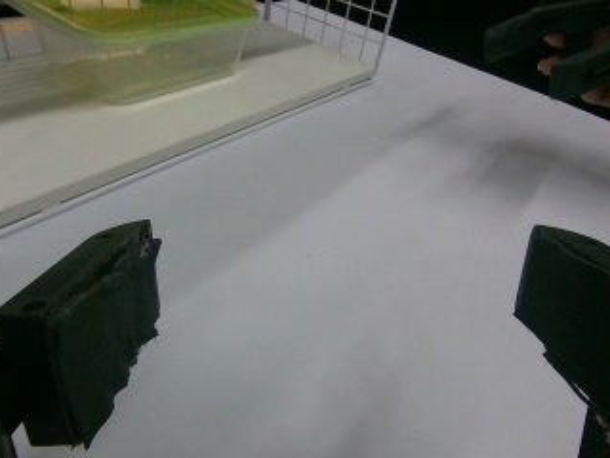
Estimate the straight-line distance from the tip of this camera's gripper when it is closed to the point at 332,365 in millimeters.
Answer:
82

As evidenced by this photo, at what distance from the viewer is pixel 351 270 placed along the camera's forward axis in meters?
0.22

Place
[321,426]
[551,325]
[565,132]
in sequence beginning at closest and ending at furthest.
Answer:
[551,325], [321,426], [565,132]

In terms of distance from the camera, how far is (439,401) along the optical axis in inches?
6.80

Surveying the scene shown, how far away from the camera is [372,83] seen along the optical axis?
437mm

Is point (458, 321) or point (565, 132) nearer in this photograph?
point (458, 321)

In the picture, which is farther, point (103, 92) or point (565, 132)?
point (565, 132)

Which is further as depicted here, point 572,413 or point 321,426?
point 572,413

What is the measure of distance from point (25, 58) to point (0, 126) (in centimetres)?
10.5

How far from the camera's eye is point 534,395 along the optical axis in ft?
0.60

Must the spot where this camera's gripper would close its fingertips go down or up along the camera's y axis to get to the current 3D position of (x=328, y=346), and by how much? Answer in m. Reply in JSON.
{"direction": "down", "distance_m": 0.045}

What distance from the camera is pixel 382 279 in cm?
22.1

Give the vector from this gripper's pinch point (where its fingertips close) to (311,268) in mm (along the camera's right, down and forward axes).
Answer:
(-5, 13, 105)

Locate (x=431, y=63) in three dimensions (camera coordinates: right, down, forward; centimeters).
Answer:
(16.0, -20.9, 52.4)

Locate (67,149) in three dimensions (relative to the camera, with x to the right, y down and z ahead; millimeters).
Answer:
(-136, -45, 234)

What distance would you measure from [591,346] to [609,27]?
0.33 meters

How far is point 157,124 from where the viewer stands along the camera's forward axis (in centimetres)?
27.2

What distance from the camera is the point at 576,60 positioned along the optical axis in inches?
9.74

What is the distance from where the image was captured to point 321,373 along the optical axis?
17.3cm

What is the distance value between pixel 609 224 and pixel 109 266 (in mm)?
347

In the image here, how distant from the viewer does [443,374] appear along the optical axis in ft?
0.60

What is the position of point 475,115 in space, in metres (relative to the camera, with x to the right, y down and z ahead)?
(0.172, -0.115, 0.419)

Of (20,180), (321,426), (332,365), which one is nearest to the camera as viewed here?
(321,426)

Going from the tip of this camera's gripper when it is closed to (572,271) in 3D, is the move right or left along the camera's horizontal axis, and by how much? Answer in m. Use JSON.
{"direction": "right", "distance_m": 0.044}

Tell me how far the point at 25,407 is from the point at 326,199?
0.713ft

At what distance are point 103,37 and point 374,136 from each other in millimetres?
209

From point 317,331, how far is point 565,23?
299 mm
